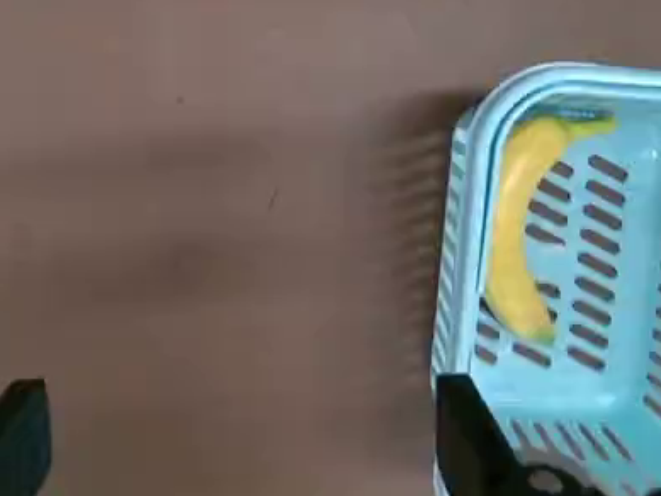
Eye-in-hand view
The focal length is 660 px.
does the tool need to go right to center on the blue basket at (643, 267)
Yes
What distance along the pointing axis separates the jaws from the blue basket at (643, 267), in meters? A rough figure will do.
0.33
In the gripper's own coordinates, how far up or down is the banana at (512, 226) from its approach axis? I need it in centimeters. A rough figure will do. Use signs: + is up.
-3
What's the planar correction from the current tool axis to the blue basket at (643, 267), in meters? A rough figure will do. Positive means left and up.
-0.27, -0.07
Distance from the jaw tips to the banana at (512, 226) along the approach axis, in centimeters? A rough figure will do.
30
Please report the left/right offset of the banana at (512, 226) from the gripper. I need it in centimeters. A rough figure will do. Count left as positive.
-17
